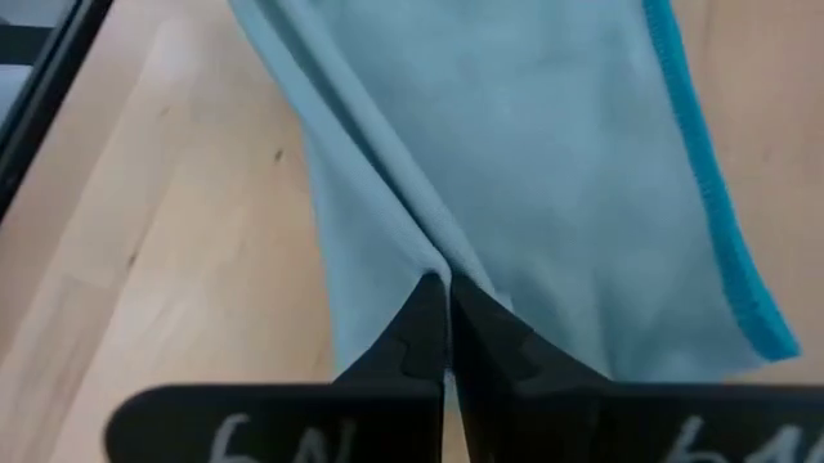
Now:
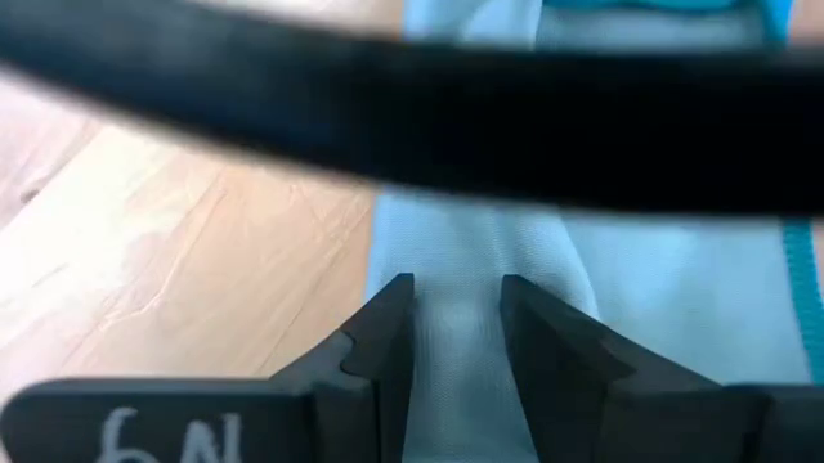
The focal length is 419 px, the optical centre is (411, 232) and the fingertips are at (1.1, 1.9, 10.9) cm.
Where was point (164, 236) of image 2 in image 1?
[230, 264]
